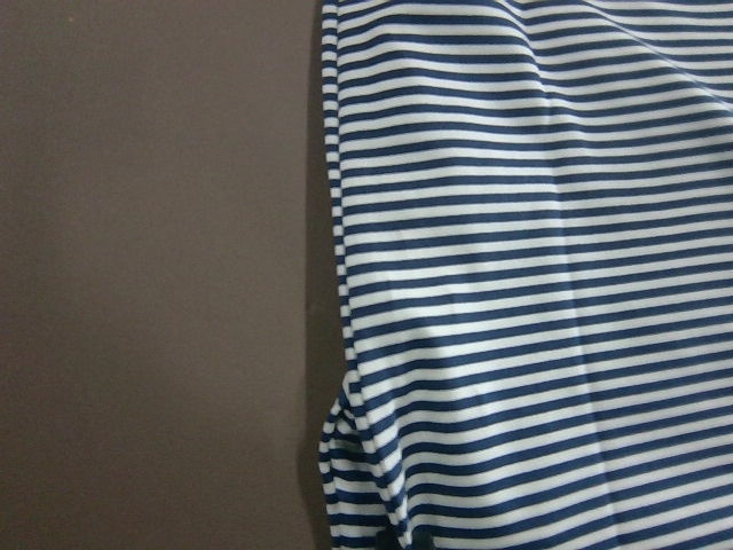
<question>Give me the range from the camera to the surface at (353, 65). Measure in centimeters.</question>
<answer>It's roughly 18.5 centimeters from the lens.</answer>
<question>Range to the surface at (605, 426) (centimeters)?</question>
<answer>The camera is 17.2 centimeters from the surface at (605, 426).</answer>
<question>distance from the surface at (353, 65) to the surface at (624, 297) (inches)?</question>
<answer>That's roughly 4.9 inches.</answer>
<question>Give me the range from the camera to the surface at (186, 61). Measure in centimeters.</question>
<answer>About 18.1 centimeters from the camera.</answer>
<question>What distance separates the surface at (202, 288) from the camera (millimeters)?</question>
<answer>Close to 169 millimeters.</answer>
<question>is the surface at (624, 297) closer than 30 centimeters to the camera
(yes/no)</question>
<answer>yes</answer>
